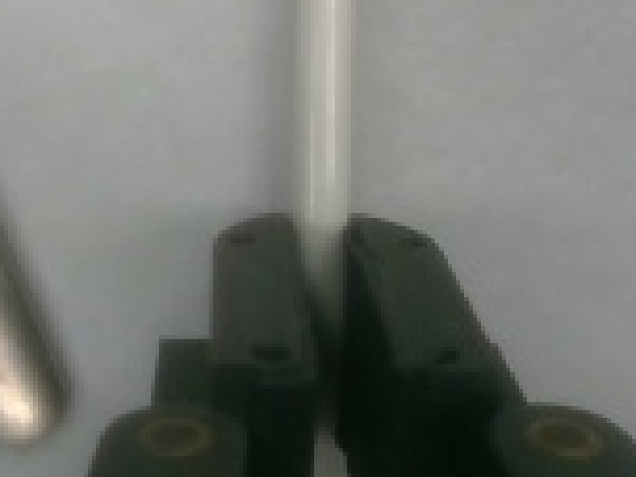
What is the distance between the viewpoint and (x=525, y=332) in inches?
4.55

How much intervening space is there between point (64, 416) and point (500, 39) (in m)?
0.071

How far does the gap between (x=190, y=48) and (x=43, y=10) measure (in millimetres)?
18

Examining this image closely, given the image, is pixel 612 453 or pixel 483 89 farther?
pixel 483 89

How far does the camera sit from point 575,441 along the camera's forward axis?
68 millimetres

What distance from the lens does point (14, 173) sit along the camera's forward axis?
0.108 m

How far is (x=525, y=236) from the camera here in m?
0.113

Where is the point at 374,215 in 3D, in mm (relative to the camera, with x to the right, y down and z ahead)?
(6, -3, 103)

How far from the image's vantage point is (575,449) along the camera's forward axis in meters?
0.067

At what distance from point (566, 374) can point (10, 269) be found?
0.230 ft

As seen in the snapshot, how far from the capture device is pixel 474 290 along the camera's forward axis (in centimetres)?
11.4

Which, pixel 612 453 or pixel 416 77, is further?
pixel 416 77

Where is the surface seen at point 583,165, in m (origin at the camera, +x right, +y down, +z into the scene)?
(0.031, -0.009, 0.112)

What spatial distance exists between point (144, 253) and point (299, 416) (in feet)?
0.152

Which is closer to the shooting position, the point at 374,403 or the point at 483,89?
the point at 374,403

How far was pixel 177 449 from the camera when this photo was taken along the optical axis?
6.6 cm

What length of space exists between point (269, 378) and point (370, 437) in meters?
0.013

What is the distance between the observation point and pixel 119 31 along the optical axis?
0.106 meters

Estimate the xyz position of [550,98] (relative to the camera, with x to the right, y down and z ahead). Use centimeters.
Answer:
(2.7, -1.7, 11.0)

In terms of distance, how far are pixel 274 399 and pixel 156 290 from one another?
4.5 cm

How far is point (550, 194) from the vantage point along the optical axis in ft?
0.369
